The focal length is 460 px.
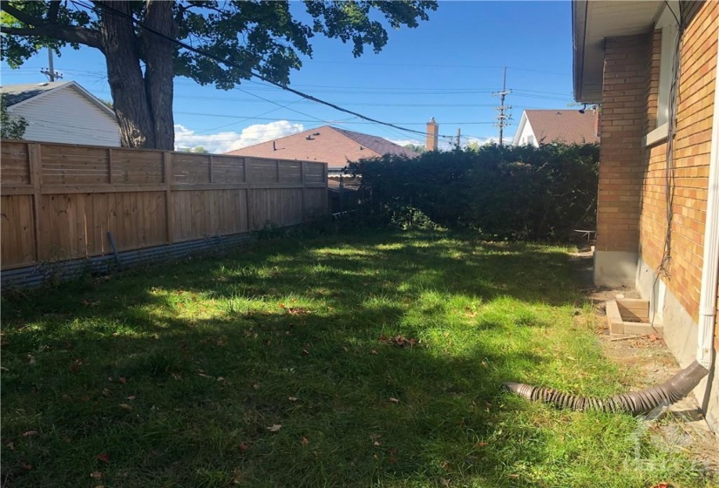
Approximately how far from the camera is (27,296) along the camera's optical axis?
5719 mm

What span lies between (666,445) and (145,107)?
11.3 metres

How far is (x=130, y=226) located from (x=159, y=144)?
11.6 ft

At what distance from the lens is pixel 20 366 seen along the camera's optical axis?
372 centimetres

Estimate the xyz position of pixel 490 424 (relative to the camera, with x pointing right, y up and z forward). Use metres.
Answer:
(0.83, -1.15, 2.91)

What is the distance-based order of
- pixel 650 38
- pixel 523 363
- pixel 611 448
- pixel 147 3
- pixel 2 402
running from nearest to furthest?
pixel 611 448 < pixel 2 402 < pixel 523 363 < pixel 650 38 < pixel 147 3

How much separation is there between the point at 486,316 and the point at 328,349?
195 centimetres

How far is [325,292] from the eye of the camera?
6293 mm

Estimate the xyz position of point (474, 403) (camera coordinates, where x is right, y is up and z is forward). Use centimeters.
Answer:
(80, -111, 320)

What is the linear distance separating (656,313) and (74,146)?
26.9 feet

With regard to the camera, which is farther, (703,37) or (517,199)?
(517,199)

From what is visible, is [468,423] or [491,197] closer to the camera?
[468,423]

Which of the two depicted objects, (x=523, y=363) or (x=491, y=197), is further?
(x=491, y=197)

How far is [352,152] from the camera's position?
30531 mm

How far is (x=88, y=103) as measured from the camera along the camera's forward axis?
82.5 feet

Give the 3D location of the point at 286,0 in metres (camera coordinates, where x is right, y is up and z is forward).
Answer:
(-2.22, 7.40, 13.97)

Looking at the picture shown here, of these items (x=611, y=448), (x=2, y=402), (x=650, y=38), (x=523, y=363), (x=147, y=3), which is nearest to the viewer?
(x=611, y=448)

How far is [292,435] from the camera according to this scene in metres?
2.85

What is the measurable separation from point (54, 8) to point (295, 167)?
7.13 m

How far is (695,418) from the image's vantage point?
9.66ft

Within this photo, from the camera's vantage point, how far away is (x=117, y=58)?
10.4 meters

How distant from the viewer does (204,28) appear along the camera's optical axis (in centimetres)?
1425

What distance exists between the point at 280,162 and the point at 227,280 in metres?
6.53
